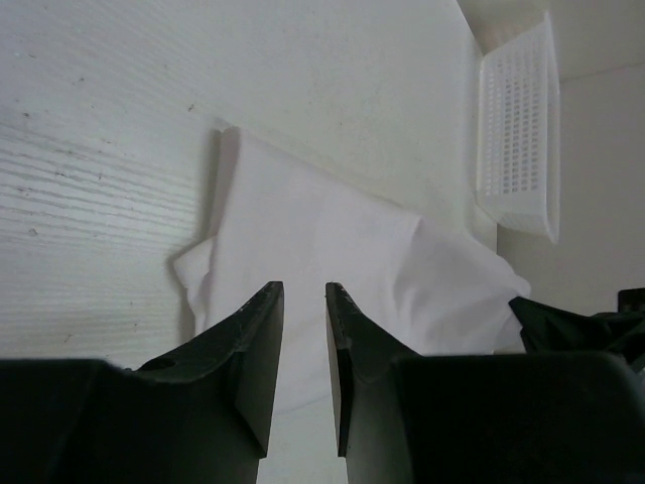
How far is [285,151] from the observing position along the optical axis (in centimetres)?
27.1

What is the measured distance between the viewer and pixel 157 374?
0.07 m

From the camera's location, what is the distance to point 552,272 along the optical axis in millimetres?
754

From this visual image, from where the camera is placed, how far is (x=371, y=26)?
37.0 cm

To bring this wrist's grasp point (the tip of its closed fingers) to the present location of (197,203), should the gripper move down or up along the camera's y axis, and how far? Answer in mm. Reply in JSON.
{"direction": "up", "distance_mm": 41}

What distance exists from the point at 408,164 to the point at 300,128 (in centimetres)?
18.8

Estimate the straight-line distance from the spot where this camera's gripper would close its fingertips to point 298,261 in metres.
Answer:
0.13

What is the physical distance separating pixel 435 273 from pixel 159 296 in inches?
10.51

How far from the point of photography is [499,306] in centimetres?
38.0

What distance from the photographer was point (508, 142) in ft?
2.02

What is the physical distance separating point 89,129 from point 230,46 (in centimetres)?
10.5

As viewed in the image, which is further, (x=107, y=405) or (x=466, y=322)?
(x=466, y=322)

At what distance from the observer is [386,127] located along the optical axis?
394 mm

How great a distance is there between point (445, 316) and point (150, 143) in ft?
0.98

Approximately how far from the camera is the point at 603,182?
0.73m

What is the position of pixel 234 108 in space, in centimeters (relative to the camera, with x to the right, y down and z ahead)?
(-4.8, -8.3, 23.5)

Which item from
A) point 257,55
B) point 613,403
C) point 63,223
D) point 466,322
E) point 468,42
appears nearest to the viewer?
point 613,403

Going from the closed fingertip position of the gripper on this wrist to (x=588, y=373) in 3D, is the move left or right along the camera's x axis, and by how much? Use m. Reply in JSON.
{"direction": "right", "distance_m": 0.028}

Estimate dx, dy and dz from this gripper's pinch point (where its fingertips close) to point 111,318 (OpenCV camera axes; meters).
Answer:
(-0.088, 0.015, 0.028)

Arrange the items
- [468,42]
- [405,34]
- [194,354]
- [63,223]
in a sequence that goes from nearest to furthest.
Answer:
[194,354]
[63,223]
[405,34]
[468,42]

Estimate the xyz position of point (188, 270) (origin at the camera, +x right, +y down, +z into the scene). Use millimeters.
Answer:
(-67, 12, 210)

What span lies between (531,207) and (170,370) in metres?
0.62

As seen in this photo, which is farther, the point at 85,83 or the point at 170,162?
the point at 170,162

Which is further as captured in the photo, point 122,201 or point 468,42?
point 468,42

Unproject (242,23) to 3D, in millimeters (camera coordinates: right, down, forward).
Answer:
(-45, -138, 240)

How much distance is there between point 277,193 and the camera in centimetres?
26.3

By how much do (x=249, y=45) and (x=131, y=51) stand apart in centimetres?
8.3
